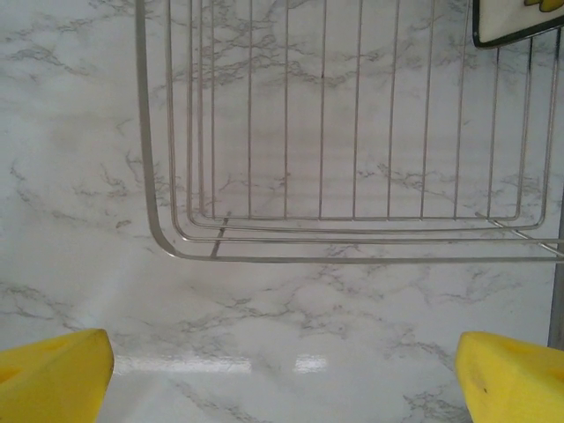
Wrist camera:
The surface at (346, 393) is 0 millimeters above the counter.
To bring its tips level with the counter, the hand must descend 230 millimeters.
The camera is 319 millimeters above the counter.
